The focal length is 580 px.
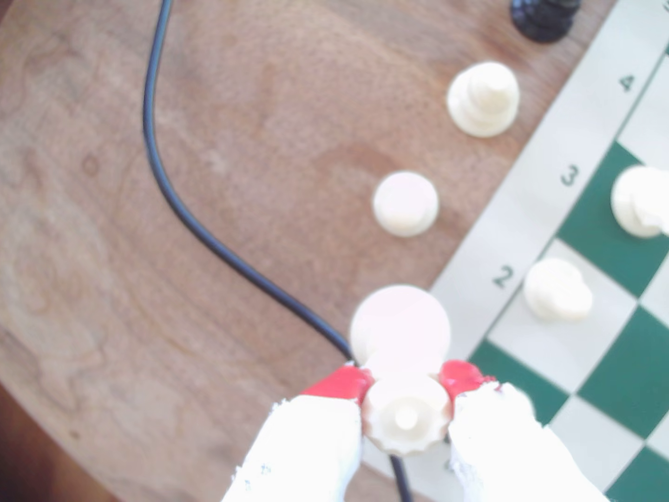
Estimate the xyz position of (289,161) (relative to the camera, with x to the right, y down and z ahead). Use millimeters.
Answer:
(-14, -27, 174)

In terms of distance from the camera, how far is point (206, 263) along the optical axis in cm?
18.4

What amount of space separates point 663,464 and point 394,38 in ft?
0.57

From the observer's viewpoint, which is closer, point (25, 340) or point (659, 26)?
point (659, 26)

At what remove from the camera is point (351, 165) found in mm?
172

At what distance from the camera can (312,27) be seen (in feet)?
0.55

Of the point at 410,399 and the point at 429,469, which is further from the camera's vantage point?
the point at 429,469

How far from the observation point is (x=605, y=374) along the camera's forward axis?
0.542 ft

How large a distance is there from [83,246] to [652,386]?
0.21 meters

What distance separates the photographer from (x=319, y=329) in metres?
0.16

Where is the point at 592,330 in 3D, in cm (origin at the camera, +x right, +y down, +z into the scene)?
(8.0, 2.5, 16.4)

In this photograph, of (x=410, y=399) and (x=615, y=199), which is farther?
(x=615, y=199)

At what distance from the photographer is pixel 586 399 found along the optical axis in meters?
0.17

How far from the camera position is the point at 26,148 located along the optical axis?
192mm

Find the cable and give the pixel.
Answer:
[179, 208]

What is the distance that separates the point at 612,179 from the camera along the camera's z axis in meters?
0.16

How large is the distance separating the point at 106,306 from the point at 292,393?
0.08 meters

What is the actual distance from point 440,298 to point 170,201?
0.278 ft
